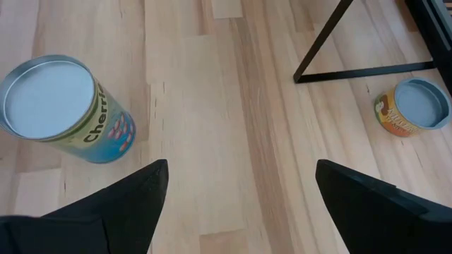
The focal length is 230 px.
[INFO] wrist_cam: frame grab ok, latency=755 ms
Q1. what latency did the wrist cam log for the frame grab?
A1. The log shows a latency of 755 ms.

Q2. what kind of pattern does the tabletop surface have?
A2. wood grain in planks

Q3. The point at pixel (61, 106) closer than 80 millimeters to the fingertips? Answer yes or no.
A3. No.

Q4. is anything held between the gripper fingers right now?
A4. no, nothing held

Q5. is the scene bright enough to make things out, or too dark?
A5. bright enough

